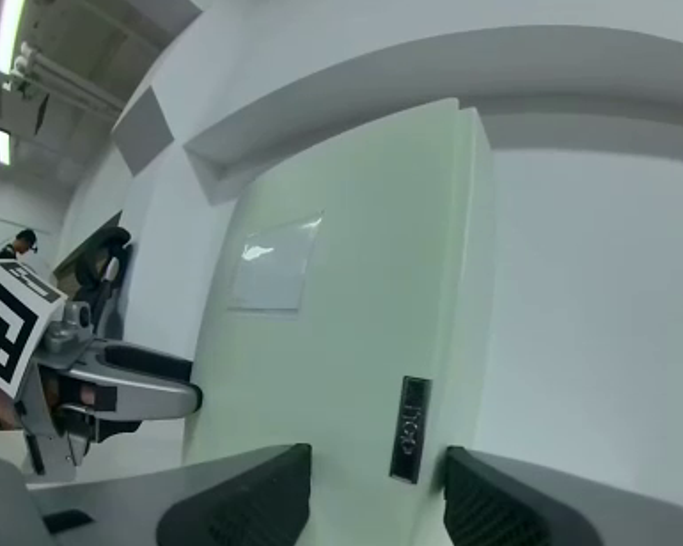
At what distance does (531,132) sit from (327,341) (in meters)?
0.557

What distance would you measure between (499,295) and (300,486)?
1.298 feet

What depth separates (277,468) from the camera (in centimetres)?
8.1

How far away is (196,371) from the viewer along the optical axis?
18.8 centimetres

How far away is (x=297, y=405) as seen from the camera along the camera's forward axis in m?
0.119

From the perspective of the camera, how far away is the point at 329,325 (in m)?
0.122

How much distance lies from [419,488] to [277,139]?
853 mm

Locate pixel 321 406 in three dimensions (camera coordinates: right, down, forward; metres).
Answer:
(-0.010, 0.059, 0.111)

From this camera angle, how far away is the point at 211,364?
172 mm

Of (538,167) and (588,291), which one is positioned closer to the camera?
(588,291)

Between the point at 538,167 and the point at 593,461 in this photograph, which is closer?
the point at 593,461

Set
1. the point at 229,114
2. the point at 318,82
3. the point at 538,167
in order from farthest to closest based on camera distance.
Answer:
1. the point at 229,114
2. the point at 318,82
3. the point at 538,167

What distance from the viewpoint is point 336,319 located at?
0.121 metres

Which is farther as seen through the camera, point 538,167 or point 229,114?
point 229,114

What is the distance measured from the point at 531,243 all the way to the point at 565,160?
0.181 m

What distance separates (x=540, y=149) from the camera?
0.399 meters

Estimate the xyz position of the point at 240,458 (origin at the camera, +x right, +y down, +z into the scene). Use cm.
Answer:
(-4.0, 6.7, 8.4)

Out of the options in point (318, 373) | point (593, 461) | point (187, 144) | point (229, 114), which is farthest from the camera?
point (187, 144)

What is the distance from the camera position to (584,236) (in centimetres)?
32.7

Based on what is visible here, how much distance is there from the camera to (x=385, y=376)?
0.329 feet

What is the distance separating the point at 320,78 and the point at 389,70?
0.147 meters

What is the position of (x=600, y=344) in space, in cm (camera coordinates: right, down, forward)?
(37.8, 9.3, 27.5)

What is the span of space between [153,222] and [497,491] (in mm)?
934
